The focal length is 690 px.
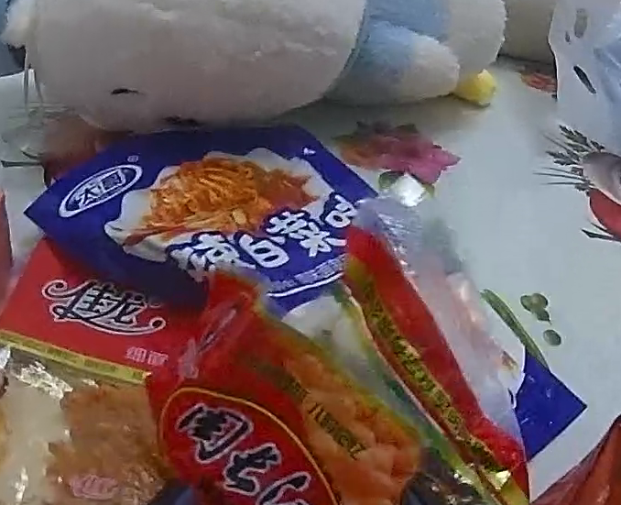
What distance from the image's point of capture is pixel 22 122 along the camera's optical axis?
288mm

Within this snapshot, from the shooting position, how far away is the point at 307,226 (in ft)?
0.752

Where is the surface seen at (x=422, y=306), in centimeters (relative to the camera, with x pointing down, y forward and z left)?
(1.2, 15.9, -2.6)

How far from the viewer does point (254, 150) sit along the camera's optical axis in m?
0.266

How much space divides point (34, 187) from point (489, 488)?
7.98 inches

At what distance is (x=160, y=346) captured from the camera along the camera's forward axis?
0.671ft

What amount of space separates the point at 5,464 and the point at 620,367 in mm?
214

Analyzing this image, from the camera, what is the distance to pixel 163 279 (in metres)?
0.211

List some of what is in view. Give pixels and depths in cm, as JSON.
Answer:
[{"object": "black oval label", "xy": [265, 459], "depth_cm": 14.5}]

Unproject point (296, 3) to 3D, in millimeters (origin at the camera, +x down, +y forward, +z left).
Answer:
(-92, 240, 5)

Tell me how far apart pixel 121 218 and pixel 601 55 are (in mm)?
310

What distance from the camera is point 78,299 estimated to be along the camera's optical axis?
0.211 m

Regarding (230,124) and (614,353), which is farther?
(230,124)

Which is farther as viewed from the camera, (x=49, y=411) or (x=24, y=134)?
(x=24, y=134)

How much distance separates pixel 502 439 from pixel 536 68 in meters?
0.335

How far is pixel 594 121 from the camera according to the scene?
34.9 cm

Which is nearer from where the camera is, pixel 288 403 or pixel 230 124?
pixel 288 403

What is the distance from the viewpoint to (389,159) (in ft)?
1.023
